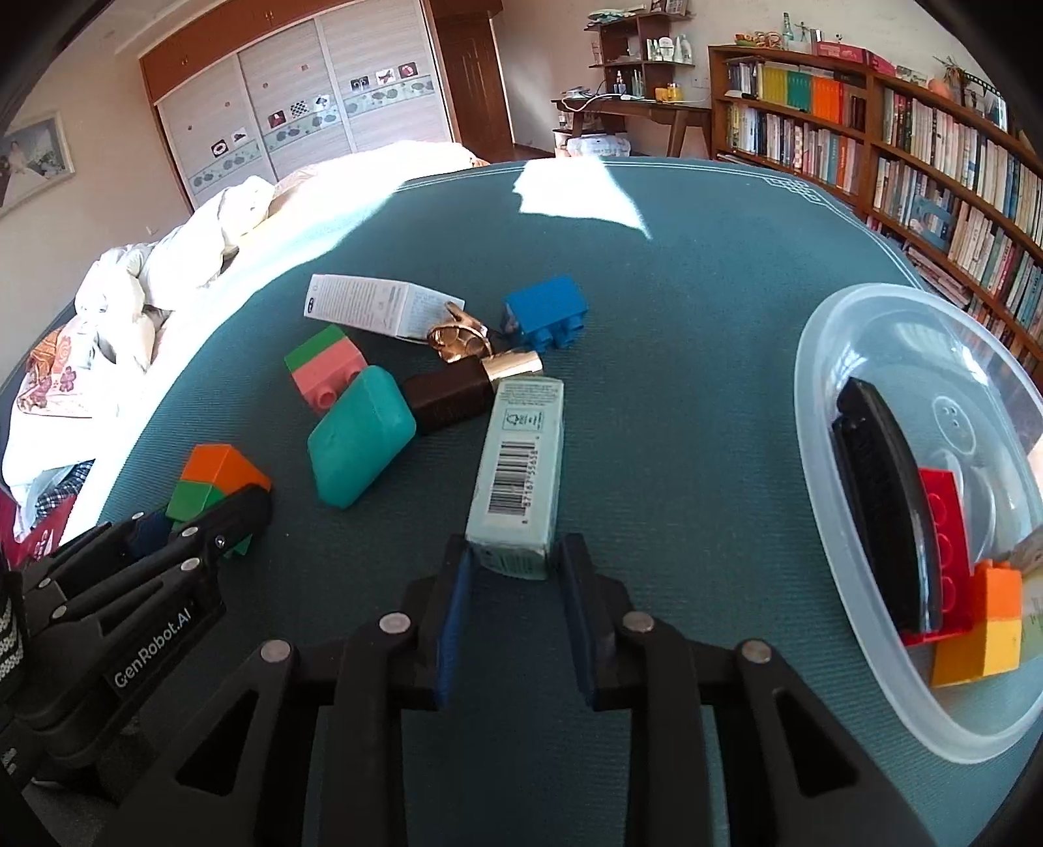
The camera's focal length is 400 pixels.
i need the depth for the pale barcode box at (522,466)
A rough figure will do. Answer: approximately 12 centimeters
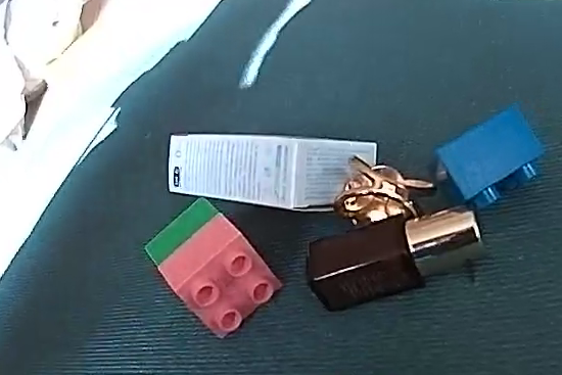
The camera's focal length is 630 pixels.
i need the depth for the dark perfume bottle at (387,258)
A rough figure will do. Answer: approximately 20 centimeters
